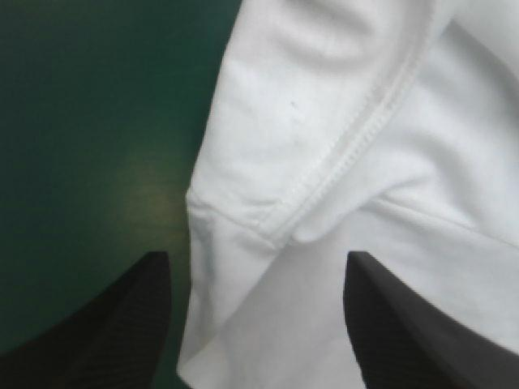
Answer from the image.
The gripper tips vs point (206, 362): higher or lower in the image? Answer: higher
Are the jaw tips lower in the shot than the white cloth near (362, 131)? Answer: yep
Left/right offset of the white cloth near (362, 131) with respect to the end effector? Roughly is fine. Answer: 3 cm right
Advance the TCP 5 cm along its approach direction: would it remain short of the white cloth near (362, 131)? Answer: nope
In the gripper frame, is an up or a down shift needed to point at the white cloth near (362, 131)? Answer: up
